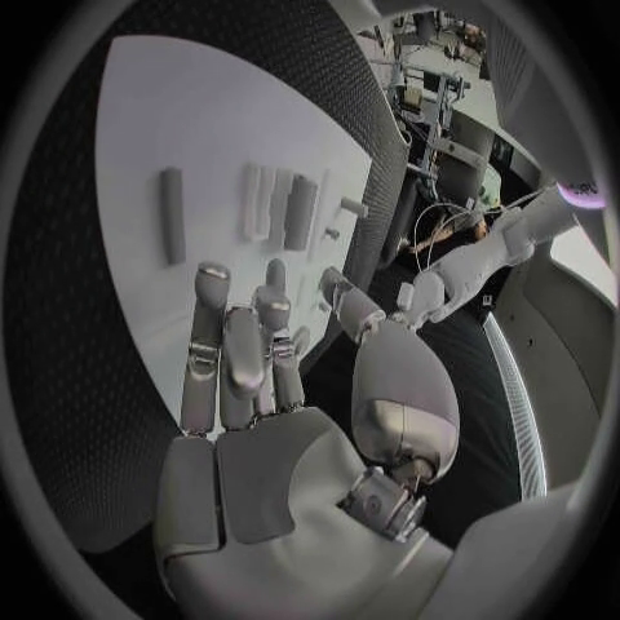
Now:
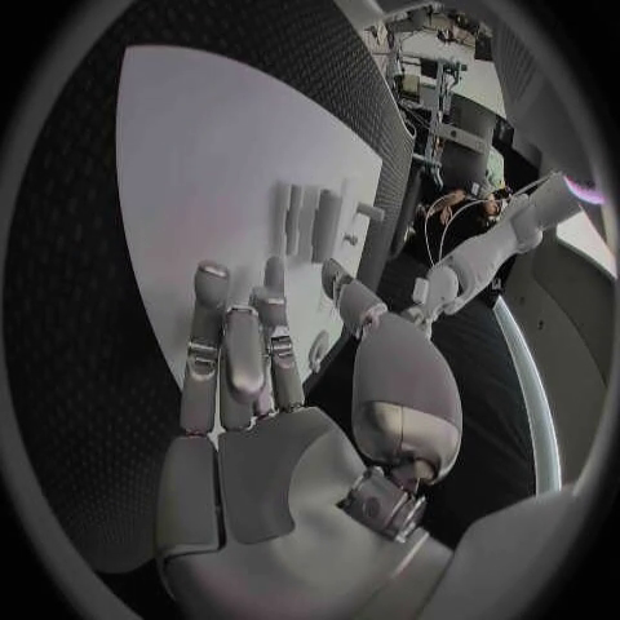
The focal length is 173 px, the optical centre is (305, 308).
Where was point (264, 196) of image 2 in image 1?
[235, 176]
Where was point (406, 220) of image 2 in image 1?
[399, 230]
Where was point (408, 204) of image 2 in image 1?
[403, 215]
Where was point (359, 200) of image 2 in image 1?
[344, 195]
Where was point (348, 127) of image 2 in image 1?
[333, 119]
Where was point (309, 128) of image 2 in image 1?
[287, 114]
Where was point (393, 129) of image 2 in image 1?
[385, 132]
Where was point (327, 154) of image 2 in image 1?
[307, 142]
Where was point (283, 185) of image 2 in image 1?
[256, 167]
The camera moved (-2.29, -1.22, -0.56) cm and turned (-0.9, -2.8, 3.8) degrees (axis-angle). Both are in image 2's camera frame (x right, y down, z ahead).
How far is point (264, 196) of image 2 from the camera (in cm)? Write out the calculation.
Match in image 1: (235, 176)
Lens distortion: too large to triangulate
Depth by eye ≈ 12.1 cm
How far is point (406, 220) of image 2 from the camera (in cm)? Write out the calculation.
Match in image 1: (399, 230)
Lens distortion: too large to triangulate
Depth by eye ≈ 131.4 cm
